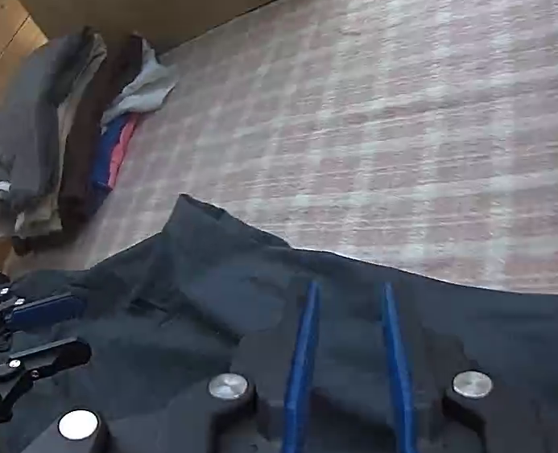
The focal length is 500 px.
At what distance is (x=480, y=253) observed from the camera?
0.24m

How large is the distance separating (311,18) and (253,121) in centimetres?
12.2

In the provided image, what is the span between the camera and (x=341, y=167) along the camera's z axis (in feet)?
1.07

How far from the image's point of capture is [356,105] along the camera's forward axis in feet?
1.14

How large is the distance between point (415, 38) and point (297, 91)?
106 millimetres

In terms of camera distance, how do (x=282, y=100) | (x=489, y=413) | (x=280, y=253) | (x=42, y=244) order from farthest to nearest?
1. (x=42, y=244)
2. (x=282, y=100)
3. (x=280, y=253)
4. (x=489, y=413)

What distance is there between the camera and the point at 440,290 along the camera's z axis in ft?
0.79

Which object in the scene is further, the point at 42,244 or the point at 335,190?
the point at 42,244

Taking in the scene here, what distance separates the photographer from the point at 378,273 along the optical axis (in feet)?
0.88

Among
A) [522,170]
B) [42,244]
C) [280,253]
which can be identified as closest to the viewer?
[522,170]

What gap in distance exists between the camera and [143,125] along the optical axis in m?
0.54

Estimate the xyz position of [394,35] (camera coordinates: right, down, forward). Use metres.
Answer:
(0.087, -0.147, 0.358)

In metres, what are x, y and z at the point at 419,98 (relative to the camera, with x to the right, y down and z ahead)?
(0.092, -0.084, 0.312)

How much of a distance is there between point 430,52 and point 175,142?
258 millimetres

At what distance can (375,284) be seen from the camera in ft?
0.87

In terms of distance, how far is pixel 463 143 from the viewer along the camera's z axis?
0.27 meters

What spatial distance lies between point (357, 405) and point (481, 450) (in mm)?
178

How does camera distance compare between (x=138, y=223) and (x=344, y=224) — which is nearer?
(x=344, y=224)

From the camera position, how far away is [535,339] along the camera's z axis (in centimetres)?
20.0

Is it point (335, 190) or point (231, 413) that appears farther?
point (335, 190)

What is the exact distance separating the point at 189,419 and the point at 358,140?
0.912 feet

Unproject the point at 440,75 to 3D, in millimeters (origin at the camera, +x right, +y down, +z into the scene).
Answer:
(106, -100, 309)

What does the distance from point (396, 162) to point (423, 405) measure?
0.24 meters
